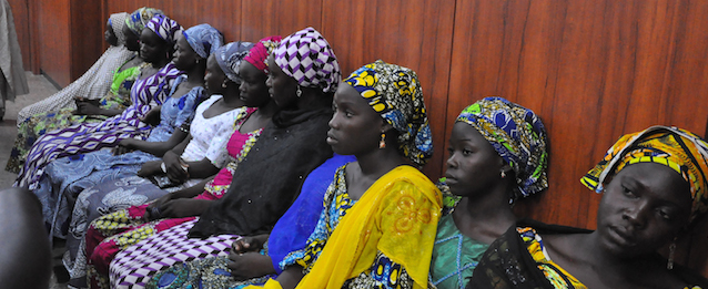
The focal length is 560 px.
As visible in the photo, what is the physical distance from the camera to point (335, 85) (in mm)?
3094

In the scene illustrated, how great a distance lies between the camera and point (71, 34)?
8.04 meters

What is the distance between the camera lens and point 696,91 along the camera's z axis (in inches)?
66.9

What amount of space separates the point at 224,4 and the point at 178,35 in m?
0.65

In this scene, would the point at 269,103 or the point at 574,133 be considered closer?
the point at 574,133

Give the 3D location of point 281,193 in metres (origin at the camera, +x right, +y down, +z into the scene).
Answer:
(-0.37, 0.25, 2.84)

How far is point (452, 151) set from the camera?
2.05 meters

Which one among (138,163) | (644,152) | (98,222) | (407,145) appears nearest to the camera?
(644,152)

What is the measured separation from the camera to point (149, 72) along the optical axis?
5.40m

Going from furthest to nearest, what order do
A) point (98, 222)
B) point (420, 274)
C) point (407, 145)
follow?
point (98, 222) → point (407, 145) → point (420, 274)

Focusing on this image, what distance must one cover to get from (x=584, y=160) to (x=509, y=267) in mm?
643

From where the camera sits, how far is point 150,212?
3191 millimetres

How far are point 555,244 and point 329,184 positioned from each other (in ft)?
3.83

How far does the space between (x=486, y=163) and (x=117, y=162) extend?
297 centimetres

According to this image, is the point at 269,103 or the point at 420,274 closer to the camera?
the point at 420,274

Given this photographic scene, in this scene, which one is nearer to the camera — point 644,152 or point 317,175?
point 644,152

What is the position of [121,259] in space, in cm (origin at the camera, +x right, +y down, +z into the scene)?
(-113, 56, 274)

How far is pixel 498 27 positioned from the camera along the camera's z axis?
236 centimetres

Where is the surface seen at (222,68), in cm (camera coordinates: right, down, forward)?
(-89, -52, 382)

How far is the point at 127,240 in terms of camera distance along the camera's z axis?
9.64 ft

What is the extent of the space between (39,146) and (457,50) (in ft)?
11.5

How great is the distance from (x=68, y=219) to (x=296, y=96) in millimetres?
1970

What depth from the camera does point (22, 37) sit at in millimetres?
11930
